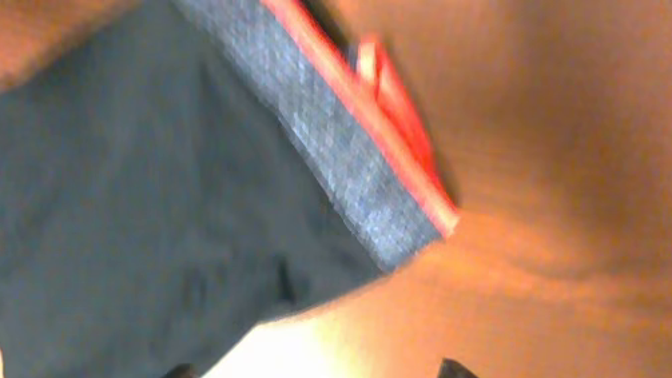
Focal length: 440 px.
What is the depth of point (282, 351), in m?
0.261
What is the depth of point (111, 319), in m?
0.263
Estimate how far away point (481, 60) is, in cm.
25.5
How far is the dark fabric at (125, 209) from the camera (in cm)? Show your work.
True span ≈ 20.4 cm
Opposite edges: (48, 69), (211, 363)
Span in the image = √((211 - 48)² + (363 - 69)²) = 336 px
Depth = focal length × true span / span in the image = 440 × 20.4 / 336 = 26.7 cm
